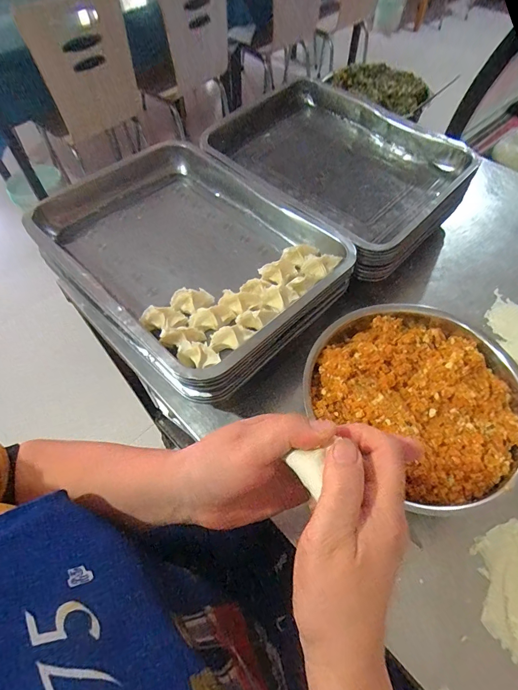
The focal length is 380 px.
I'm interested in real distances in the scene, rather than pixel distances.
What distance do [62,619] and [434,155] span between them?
772 millimetres

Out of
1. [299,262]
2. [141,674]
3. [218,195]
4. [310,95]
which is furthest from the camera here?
[310,95]

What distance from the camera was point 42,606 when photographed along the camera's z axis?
0.20 m

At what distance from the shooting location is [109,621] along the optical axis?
0.684 feet

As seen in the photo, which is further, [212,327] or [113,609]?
[212,327]

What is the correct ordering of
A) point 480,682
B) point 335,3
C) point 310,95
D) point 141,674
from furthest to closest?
point 335,3
point 310,95
point 480,682
point 141,674

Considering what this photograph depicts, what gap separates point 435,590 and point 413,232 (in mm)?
430

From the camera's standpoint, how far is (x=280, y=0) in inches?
77.92

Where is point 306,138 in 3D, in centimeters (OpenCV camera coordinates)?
(8.7, -38.4, 70.1)

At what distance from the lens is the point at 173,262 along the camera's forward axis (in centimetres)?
53.2

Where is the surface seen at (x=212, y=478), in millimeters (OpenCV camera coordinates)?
(-31, 88, 249)

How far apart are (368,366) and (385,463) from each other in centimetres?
19.5

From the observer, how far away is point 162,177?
0.63 metres

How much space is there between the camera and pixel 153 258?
53.8 cm

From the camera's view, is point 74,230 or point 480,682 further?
point 74,230

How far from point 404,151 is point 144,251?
1.617 ft

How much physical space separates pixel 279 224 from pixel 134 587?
484 mm

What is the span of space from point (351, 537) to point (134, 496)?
0.540ft

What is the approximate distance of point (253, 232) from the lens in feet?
1.84

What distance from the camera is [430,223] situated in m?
0.55

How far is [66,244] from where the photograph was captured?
21.67 inches

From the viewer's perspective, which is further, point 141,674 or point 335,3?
point 335,3

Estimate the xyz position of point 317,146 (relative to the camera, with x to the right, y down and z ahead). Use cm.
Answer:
(10.8, -36.4, 69.1)
